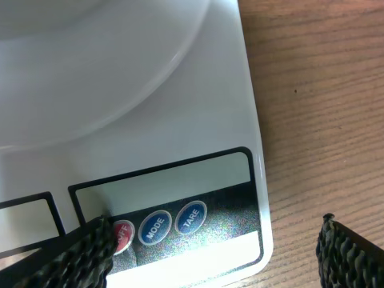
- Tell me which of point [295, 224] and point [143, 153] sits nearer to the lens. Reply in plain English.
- The nearer to the camera, of point [295, 224] and point [143, 153], is point [143, 153].
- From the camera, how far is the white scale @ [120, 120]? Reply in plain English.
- Looking through the camera, the white scale @ [120, 120] is about 9.3 cm away.
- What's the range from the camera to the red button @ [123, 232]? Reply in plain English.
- The picture puts the red button @ [123, 232] at a depth of 10.1 cm.
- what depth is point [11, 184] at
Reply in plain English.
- The range from the camera to point [11, 184] is 9.0 cm.
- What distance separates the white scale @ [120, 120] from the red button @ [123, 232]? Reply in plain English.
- A straight line from the white scale @ [120, 120] to the red button @ [123, 232] would be 4.2 cm long.
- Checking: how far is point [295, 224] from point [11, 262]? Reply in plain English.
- distance from point [295, 224] to point [11, 262] is roughly 12.2 cm
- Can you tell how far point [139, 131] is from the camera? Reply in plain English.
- Along the camera's viewing axis, point [139, 131] is 9.4 cm out.
